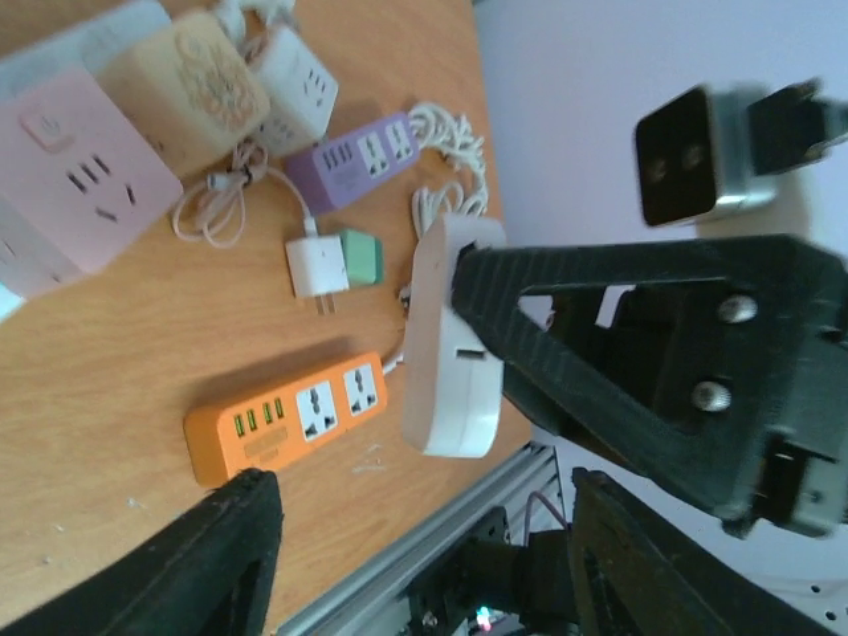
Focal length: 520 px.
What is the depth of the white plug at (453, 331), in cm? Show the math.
True span ≈ 6.1 cm
Edge pixels: (451, 457), (455, 214)
Span in pixels = sqrt((455 - 451)^2 + (457 - 214)^2) = 243 px
Depth = focal length * true span / span in pixels = 520 * 6.1 / 243 = 13.1 cm
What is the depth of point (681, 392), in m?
0.124
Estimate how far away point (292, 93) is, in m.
0.332
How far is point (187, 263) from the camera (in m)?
0.318
